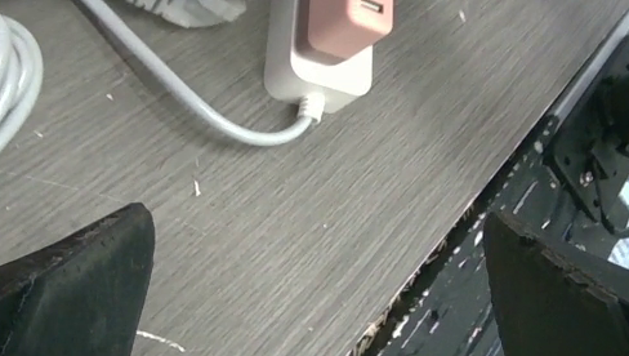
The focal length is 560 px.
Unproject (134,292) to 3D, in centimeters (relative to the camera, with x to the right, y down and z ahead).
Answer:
(-4.3, 2.7, 13.6)

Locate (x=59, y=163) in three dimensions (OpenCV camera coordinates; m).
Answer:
(-0.108, -0.006, 0.238)

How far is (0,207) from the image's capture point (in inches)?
8.82

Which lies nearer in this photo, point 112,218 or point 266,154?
point 112,218

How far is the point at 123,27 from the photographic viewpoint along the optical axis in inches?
9.94

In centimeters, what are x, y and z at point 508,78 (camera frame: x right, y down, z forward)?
(14.1, -7.3, 40.0)

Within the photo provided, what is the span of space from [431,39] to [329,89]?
12.0cm

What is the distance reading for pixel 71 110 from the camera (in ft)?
0.801

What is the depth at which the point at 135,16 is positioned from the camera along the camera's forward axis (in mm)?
268

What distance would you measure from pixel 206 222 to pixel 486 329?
186mm

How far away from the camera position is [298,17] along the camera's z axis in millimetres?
278

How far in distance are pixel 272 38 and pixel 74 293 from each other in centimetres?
21.5

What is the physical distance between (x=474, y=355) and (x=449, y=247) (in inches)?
2.54

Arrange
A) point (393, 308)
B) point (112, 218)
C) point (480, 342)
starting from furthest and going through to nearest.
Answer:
point (480, 342)
point (393, 308)
point (112, 218)

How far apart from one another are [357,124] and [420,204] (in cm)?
6.2

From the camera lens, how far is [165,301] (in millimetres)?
249

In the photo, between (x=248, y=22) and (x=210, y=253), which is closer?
(x=210, y=253)

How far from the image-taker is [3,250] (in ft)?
0.727

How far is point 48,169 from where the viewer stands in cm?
23.5

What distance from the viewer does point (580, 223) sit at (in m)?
0.401

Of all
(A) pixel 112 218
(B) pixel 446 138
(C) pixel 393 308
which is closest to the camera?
(A) pixel 112 218

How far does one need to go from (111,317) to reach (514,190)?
317mm
